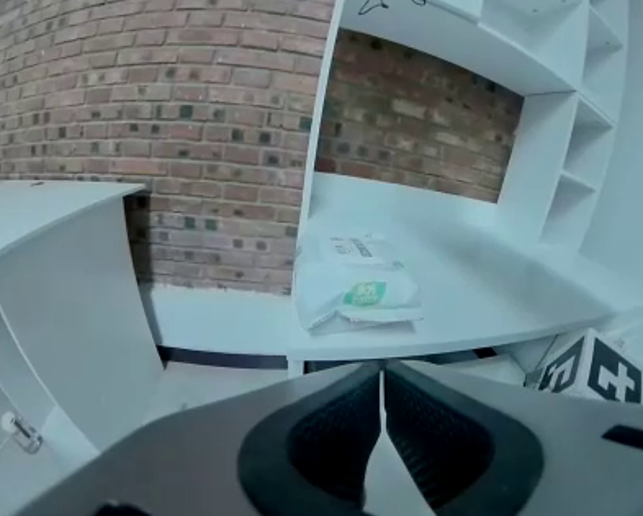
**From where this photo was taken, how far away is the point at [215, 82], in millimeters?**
641

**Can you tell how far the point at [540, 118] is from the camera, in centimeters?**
53.5

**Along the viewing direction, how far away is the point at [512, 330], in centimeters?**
23.0

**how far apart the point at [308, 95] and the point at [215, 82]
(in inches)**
11.3

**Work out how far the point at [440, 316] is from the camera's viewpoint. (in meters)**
0.252

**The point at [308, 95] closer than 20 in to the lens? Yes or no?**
no

